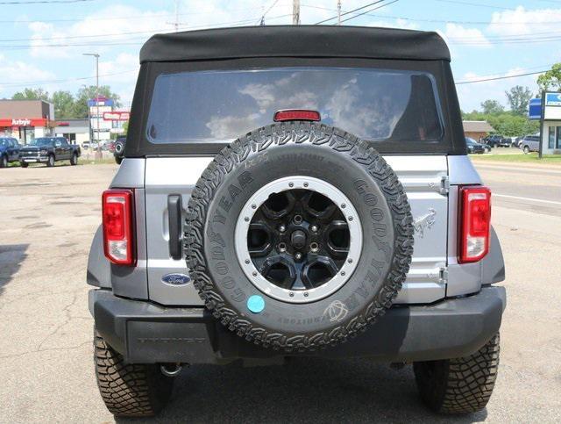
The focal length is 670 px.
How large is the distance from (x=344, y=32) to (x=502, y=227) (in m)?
8.67

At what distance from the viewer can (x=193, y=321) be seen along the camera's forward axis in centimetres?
306

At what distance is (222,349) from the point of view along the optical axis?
3051 millimetres

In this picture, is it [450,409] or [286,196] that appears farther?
[450,409]

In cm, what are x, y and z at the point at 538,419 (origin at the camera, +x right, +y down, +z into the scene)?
(143, 114, 369)

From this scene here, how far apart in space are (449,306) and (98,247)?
6.08 ft

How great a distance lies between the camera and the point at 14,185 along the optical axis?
22656 millimetres

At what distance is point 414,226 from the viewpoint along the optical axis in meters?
3.11

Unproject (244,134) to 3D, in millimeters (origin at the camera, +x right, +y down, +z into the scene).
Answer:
(-172, -365, 3156)

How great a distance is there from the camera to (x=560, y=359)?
4.69m

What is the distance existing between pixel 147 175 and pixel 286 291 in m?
0.90

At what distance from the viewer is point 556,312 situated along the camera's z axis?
5.90 m

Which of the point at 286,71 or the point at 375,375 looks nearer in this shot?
the point at 286,71

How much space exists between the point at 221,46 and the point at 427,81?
41.0 inches

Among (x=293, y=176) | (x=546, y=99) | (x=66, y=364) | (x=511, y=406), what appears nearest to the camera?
(x=293, y=176)

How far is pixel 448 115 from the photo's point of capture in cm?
329

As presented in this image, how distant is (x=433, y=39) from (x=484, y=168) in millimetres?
28816

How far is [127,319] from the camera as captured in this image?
3.08 meters

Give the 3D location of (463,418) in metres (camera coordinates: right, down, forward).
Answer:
(1.02, 1.15, 3.72)

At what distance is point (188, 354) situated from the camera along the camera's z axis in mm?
3072

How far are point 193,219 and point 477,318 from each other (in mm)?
1392

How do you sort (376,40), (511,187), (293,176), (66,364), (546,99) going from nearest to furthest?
(293,176), (376,40), (66,364), (511,187), (546,99)

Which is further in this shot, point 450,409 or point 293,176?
point 450,409
